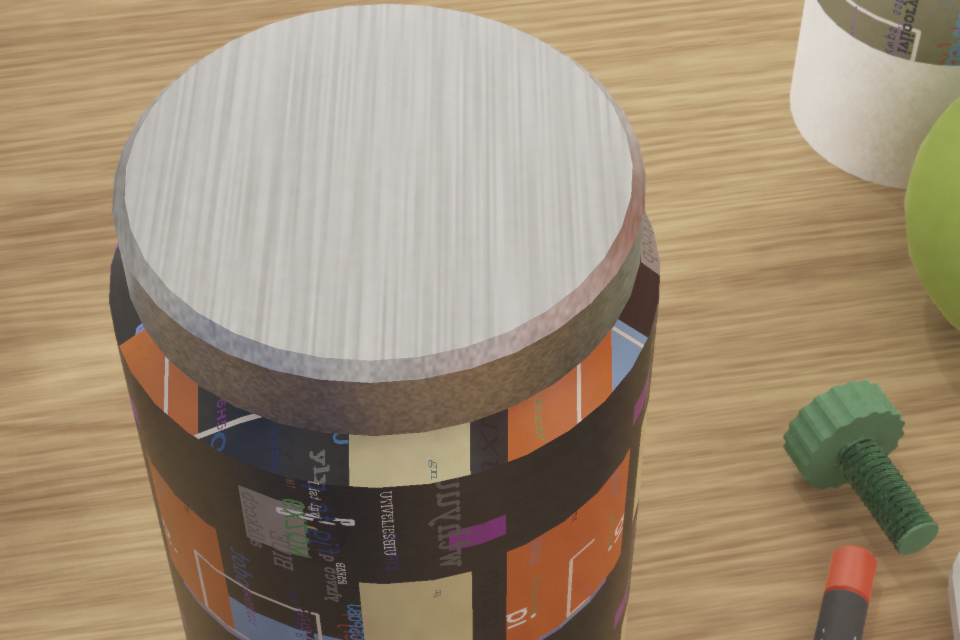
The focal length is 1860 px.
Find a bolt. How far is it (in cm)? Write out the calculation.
Pixel: (858, 456)
Edge pixels: (816, 396), (924, 546)
Apparent span = √((924 - 816)² + (546 - 396)²) = 185 px
True span ≈ 3.7 cm
Depth = focal length · true span / apparent span = 1860 · 3.7 / 185 = 37.2 cm
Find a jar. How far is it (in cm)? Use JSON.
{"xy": [389, 332], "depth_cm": 23.7}
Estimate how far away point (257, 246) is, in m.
0.25
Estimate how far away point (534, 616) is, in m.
0.28
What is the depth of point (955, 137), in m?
0.39
